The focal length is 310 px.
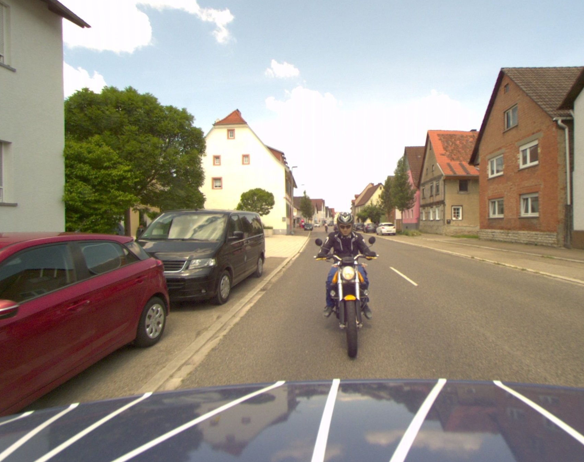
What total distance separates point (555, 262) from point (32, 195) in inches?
631

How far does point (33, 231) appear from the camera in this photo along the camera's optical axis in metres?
8.55

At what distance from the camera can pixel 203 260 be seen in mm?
5880

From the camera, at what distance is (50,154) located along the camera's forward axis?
351 inches

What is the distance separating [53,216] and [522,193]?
65.9ft

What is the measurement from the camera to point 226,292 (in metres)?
6.45

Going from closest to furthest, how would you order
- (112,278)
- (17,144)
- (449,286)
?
(112,278) < (449,286) < (17,144)

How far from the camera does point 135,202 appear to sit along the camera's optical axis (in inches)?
429

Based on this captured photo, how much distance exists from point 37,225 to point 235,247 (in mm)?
5374

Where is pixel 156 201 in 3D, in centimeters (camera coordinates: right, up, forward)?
(-519, 121, 1334)

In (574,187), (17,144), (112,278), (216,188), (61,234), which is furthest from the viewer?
(216,188)

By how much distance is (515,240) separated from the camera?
16.4 metres

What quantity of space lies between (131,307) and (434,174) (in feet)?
111

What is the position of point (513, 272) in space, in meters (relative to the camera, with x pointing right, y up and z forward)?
(7.05, -1.32, 9.01)

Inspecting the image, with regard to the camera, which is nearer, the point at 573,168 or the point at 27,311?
the point at 27,311

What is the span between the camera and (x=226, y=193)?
127 ft

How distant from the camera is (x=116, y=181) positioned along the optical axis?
10351mm

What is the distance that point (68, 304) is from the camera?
3.25 m

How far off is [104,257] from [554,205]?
17383 mm

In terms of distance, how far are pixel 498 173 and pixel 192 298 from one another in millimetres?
22880

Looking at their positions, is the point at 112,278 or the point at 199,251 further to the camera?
the point at 199,251

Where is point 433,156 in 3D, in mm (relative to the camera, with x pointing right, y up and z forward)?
(15803, 8260, 32507)

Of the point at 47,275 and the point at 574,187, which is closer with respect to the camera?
the point at 47,275
